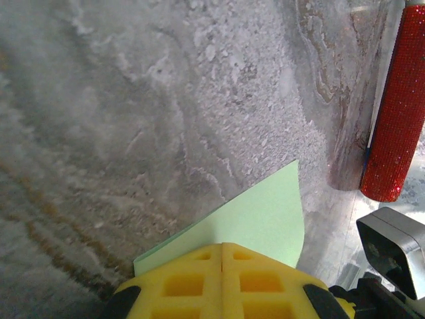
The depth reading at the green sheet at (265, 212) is 12 cm.
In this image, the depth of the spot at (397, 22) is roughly 24 cm.
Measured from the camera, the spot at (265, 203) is 12 cm away.
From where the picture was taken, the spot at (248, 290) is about 7 cm away.
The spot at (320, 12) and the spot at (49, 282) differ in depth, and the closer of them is the spot at (49, 282).
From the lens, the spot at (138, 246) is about 7 cm away.
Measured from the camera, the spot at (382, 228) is 16 cm away.
